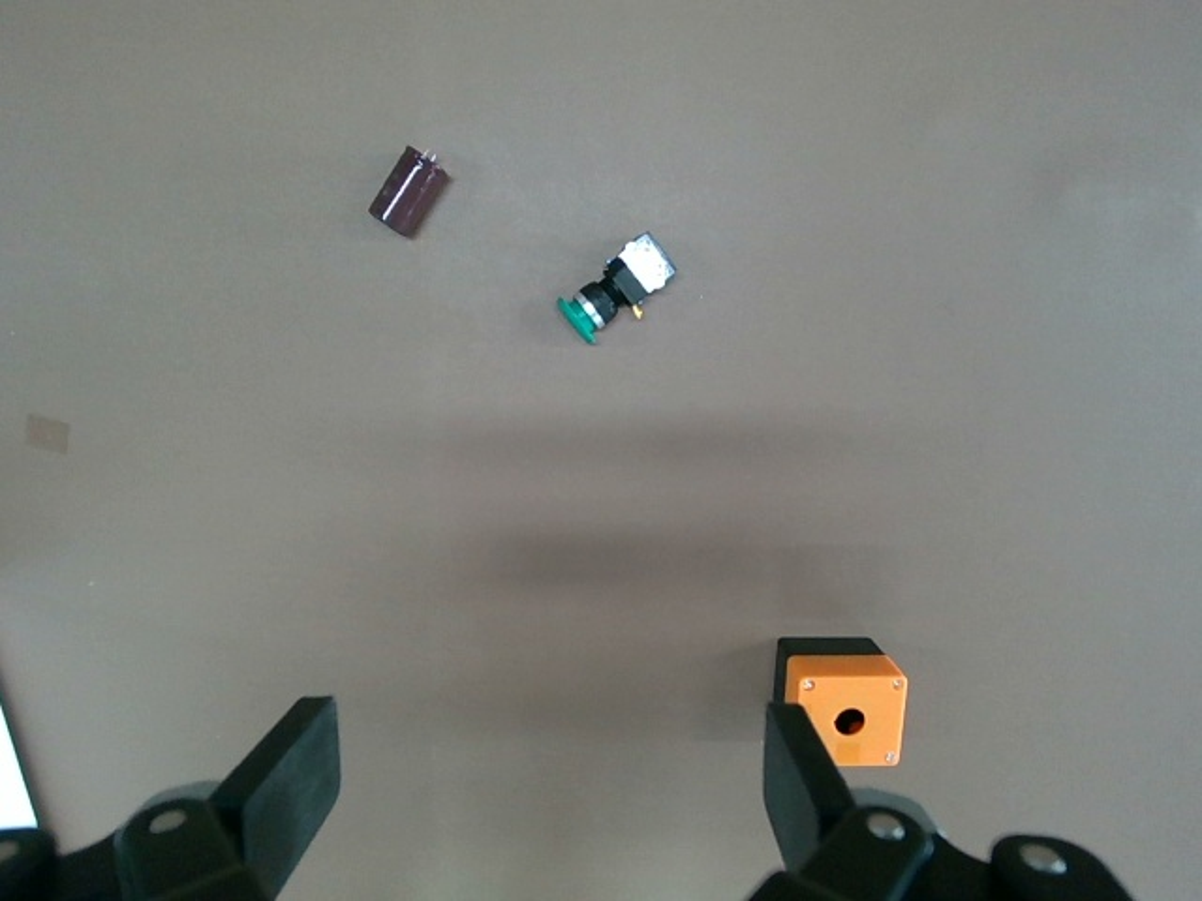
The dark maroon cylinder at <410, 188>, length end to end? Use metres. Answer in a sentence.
The longest measurement of the dark maroon cylinder at <410, 188> is around 0.054 metres.
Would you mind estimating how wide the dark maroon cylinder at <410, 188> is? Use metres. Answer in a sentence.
A grasp on the dark maroon cylinder at <410, 188> requires a jaw opening of about 0.034 metres.
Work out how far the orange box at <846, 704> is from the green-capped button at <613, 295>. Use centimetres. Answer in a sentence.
distance from the orange box at <846, 704> to the green-capped button at <613, 295> is roughly 33.0 centimetres
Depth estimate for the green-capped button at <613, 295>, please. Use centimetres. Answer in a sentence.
The green-capped button at <613, 295> lies at roughly 49.2 centimetres from the camera.
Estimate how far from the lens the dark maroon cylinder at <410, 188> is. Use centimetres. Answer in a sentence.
From the viewpoint of this photo, the dark maroon cylinder at <410, 188> is 47.3 centimetres away.
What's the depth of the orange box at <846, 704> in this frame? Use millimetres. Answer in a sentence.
The distance between the lens and the orange box at <846, 704> is 513 millimetres.
